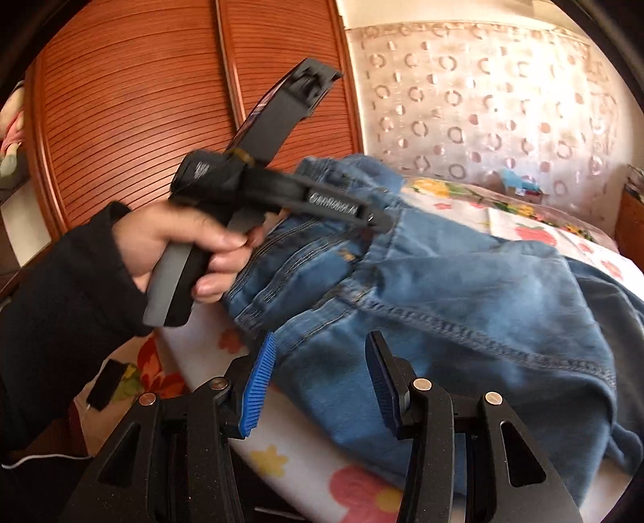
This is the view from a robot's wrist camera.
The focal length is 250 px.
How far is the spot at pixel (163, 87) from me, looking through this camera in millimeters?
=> 494 millimetres.
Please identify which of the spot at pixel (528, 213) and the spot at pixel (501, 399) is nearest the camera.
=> The spot at pixel (501, 399).
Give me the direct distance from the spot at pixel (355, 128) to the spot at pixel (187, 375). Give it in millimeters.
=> 1329 millimetres.
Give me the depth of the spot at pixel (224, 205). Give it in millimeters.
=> 136 millimetres.
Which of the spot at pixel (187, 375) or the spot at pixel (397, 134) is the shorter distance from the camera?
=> The spot at pixel (187, 375).
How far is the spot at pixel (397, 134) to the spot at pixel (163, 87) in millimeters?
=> 1868 millimetres.
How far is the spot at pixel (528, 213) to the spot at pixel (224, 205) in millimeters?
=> 1320 millimetres.
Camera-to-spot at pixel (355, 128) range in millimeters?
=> 1151 millimetres.
